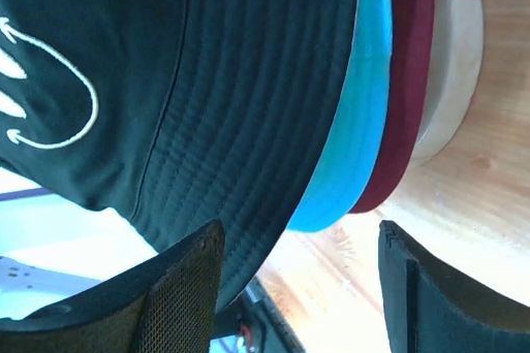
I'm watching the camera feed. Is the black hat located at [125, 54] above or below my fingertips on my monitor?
above
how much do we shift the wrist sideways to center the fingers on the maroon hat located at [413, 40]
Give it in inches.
right by 1.6
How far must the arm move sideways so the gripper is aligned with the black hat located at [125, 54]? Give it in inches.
left by 2.4
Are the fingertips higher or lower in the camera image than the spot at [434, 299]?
higher
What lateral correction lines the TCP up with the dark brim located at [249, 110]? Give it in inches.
left by 0.7
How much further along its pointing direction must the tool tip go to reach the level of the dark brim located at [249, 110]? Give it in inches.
1.1
